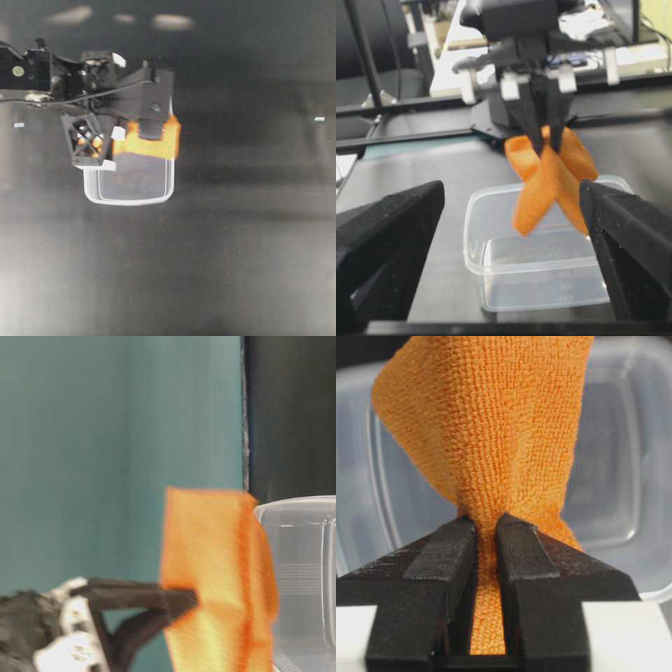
What distance separates pixel (566,185) from the camera? Report lengths in cm. Roughly is fine. 37
Is the towel at (551,179) nearer than 30 cm to the camera or not? True or false? false
How far apart, point to point, are the container at (540,281) and the towel at (551,179)? Report lengths in cm. Roughly is fine. 13
Need depth of the container at (540,281) from the camera. Report lengths in cm. Roughly is fine. 45
Which object has the greater depth, pixel (517,250) or pixel (669,220)? pixel (517,250)
How distant is pixel (574,194) from pixel (669,220)? Report lengths in cm. Roughly is fine. 27
